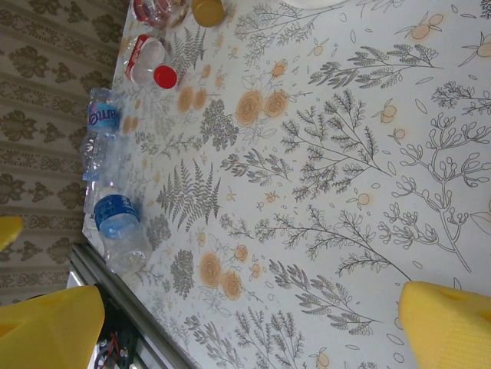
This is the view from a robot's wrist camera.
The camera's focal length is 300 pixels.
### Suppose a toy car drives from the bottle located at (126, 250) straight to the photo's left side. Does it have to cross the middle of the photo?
no

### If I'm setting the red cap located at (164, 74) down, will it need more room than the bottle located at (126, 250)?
no

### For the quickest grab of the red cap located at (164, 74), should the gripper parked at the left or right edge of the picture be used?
left

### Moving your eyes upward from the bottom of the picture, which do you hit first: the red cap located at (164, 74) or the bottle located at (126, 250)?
the bottle

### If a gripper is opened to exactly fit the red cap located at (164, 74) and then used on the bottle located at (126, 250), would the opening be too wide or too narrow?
too narrow

